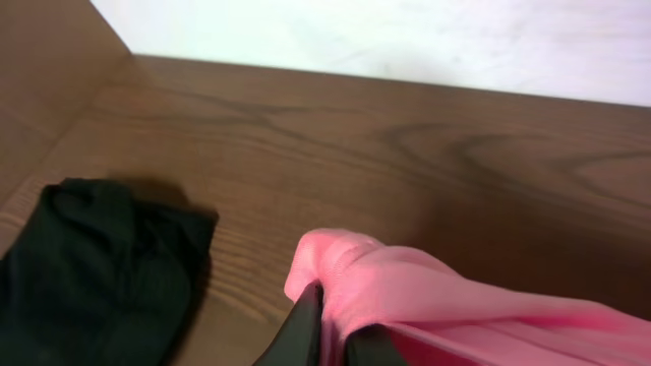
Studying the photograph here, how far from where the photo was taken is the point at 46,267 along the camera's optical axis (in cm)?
32.6

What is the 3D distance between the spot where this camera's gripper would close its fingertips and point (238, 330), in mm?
283

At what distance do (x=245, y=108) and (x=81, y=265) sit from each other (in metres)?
0.286

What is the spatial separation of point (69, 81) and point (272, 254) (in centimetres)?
46.9

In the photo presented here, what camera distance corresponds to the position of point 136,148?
49.2 centimetres

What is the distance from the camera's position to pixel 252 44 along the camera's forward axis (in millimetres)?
505

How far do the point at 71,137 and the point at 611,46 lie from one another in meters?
0.741

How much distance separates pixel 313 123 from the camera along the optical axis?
458 millimetres

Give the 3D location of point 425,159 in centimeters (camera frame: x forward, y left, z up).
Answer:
(39.9, -11.7, 3.0)

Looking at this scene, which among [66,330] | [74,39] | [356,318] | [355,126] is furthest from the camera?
[74,39]

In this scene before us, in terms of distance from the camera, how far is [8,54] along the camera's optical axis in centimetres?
46.1

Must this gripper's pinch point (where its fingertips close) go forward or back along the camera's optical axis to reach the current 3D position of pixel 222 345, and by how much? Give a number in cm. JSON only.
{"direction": "forward", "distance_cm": 23.7}

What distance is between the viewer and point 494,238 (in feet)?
1.110

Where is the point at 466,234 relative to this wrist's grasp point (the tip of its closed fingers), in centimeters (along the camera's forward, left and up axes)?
(25.0, -14.6, -1.9)

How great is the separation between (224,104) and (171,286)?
28.5 cm

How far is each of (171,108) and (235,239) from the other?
10.65 inches

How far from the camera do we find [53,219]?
0.340 meters

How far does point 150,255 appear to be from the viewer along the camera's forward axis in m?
0.346

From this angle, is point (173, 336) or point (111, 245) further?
point (111, 245)

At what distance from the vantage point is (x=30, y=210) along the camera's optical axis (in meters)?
0.468

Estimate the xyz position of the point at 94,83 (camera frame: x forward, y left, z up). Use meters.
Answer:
(0.574, 0.412, 0.176)

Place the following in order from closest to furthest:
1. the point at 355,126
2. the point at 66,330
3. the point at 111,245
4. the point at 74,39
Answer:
1. the point at 66,330
2. the point at 111,245
3. the point at 355,126
4. the point at 74,39

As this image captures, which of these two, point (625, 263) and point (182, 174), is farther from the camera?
point (182, 174)

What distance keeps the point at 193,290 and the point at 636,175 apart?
1.615 ft

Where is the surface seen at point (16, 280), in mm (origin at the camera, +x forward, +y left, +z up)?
(323, 308, -95)

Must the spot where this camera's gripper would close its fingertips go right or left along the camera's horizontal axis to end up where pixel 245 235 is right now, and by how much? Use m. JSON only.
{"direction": "left", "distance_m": 0.097}

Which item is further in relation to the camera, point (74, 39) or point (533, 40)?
point (74, 39)
